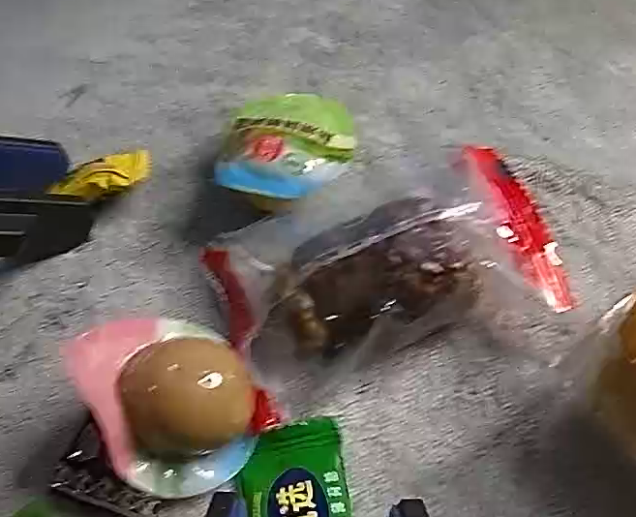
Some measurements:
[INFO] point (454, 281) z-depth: 13.5 cm
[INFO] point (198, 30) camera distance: 24.1 cm
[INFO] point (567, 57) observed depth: 21.3 cm
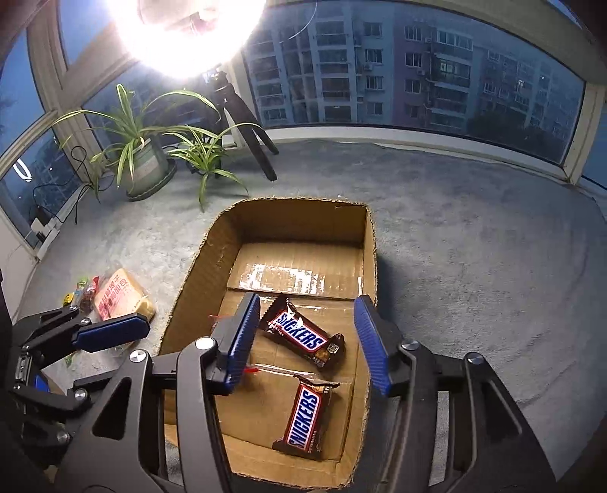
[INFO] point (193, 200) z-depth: 39.6 cm
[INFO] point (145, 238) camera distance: 35.3 cm
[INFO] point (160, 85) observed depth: 40.6 cm
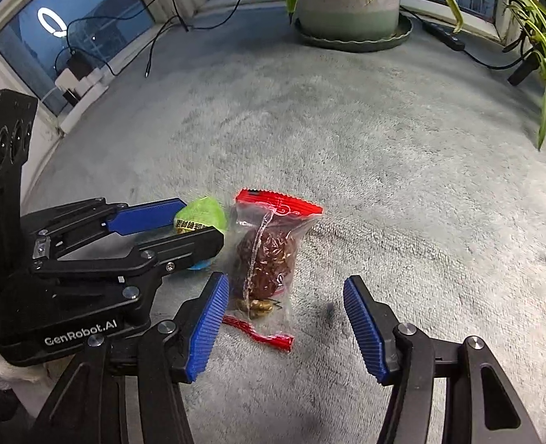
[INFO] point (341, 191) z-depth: 15.8 cm
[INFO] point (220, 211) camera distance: 16.3 cm
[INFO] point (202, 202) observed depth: 16.7 cm
